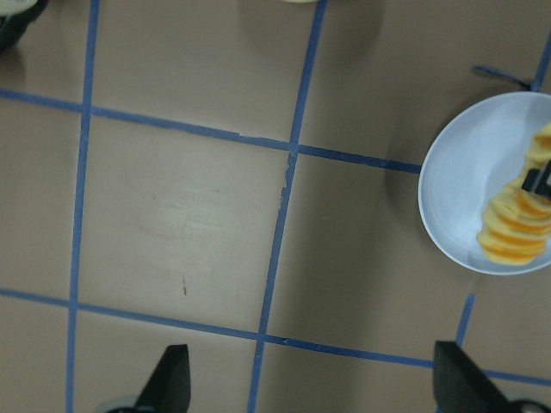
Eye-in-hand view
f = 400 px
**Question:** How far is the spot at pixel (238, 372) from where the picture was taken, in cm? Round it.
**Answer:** 51 cm.

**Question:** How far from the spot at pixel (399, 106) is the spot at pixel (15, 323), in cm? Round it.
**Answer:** 54 cm or so.

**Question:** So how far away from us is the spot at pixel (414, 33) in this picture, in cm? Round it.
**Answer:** It's 42 cm away.

